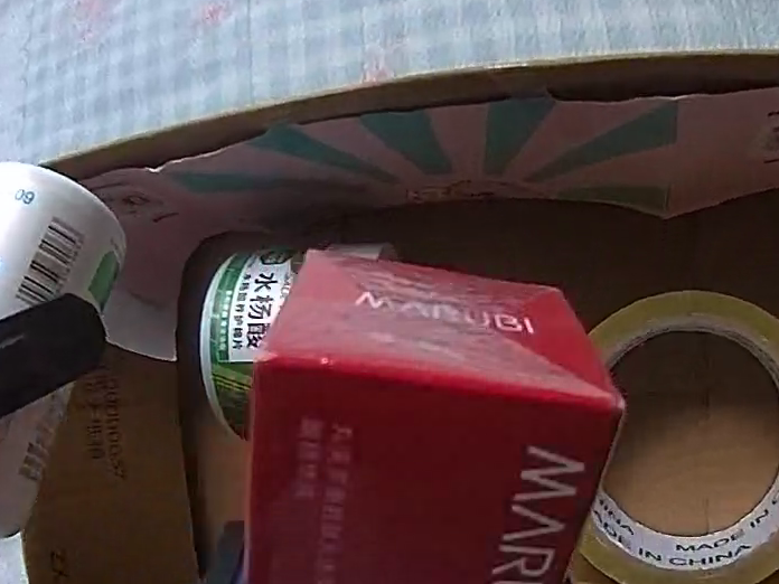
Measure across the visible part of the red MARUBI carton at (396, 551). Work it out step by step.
Real span ≈ 4.0 cm
Endpoints: (246, 527), (561, 578)
Apparent span = √((561 − 246)² + (578 − 527)²) = 319 px
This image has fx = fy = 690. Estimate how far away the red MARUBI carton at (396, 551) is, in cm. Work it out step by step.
Distance from the camera = focal length × real span ÷ apparent span = 690 × 4.0 ÷ 319 = 8.7 cm
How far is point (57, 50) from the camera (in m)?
0.34
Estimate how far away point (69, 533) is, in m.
0.23
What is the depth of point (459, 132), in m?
0.18
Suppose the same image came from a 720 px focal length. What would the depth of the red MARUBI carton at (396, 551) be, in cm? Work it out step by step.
Distance from the camera = focal length × real span ÷ apparent span = 720 × 4.0 ÷ 319 = 9.0 cm
